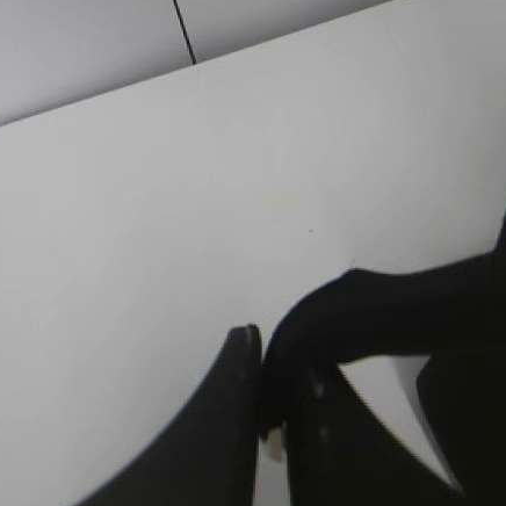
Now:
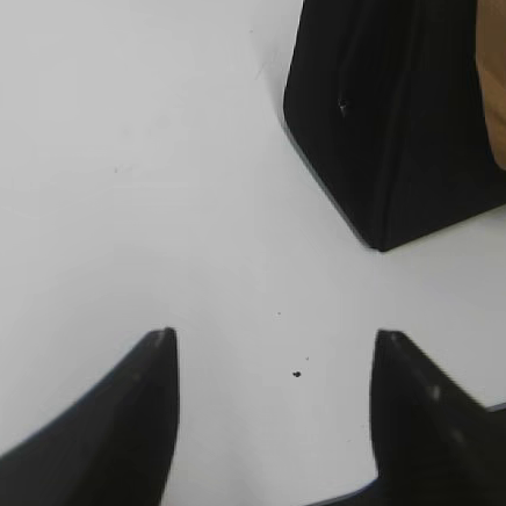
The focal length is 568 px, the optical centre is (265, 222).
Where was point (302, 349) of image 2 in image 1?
out of view
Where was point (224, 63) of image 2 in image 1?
[171, 326]
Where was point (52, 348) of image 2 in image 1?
out of view
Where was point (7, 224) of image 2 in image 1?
out of view
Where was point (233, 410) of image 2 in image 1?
out of view
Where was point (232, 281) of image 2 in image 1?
out of view
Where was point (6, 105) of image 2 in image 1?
out of view
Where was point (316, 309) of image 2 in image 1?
out of view
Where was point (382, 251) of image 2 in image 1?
out of view
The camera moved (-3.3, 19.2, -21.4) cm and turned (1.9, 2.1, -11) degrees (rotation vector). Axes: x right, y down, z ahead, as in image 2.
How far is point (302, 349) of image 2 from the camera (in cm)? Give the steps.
Match in image 1: out of view, so can't triangulate
Depth by eye ~ 33.4 cm
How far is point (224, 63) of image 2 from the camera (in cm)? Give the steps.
Match in image 1: (171, 326)
Lens distortion: small
With the camera's turn undone = (171, 326) rotated by (-1.9, -2.1, 11) degrees = (129, 324)
Shift in y = 324 - 63 = 261 px
Pixels from centre = 324 - 222 = 102 px
Depth = (focal length * move down - pixels from centre * move ahead) / shift = (568 * 19.2 - 102 * (-21.4)) / 261 = (10905.6 - (-2182.8)) / 261 = 13088.4 / 261 = 50.1 cm
